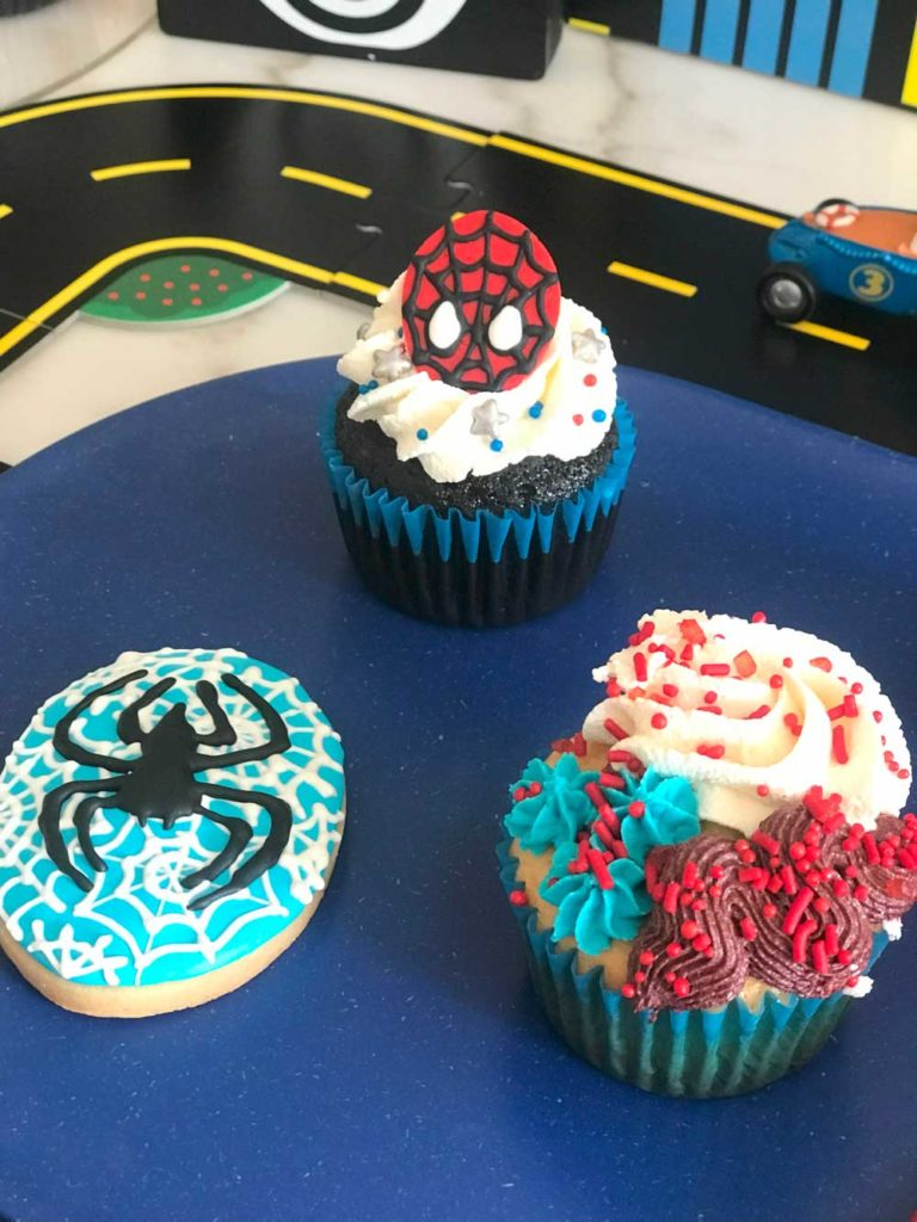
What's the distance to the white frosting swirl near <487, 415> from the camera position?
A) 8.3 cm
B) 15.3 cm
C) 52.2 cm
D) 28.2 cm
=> C)
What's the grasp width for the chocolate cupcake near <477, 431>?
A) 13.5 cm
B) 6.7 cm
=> B)
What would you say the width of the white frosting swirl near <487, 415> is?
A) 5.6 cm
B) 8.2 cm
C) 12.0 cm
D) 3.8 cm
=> A)
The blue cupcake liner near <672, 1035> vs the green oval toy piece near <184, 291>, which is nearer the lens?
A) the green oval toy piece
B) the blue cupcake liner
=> B)
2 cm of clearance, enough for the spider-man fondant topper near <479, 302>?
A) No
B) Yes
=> A)
